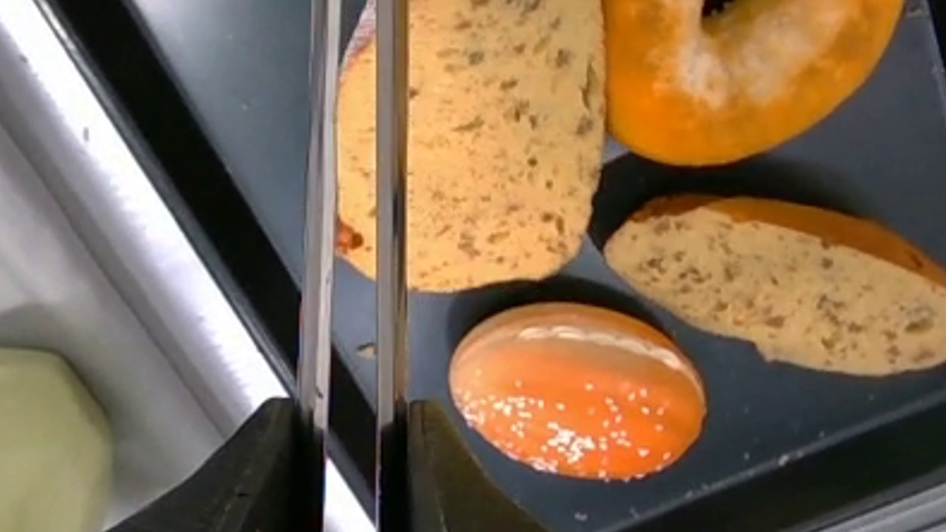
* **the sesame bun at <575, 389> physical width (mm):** 53
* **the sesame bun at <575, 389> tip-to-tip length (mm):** 80
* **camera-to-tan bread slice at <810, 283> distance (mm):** 279
